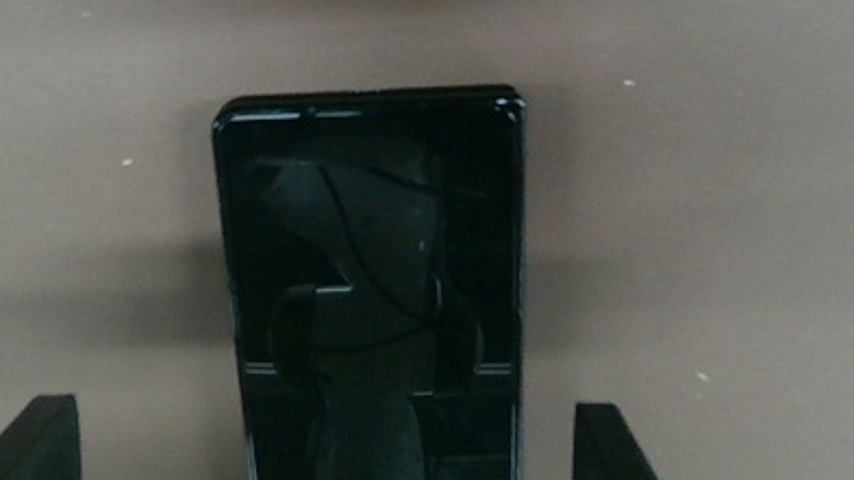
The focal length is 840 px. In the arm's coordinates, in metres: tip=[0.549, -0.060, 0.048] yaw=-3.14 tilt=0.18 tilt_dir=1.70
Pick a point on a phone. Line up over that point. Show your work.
Phone: at (374, 355)
Where the gripper would land: (339, 315)
Offset right in the image: about 0.008 m
Offset up in the image: about -0.011 m
Image right, in the arm's axes = (cos(yaw), sin(yaw)) = (cos(-3.14), sin(-3.14)) = (-1.000, -0.002)
Image up, in the arm's axes = (-sin(yaw), cos(yaw)) = (0.002, -1.000)
Move = offset right * image right + offset up * image up = 0.008 * (-1.000, -0.002) + (-0.011) * (0.002, -1.000) = (-0.008, 0.011) m
New position = tip + move = (0.549, -0.060) + (-0.008, 0.011) = (0.541, -0.049) m
Length of the move = sqrt((-0.008)^2 + 0.011^2) = 0.014 m
Lined up to begin with (within 0.02 m)? 0.014 < 0.02, so yes
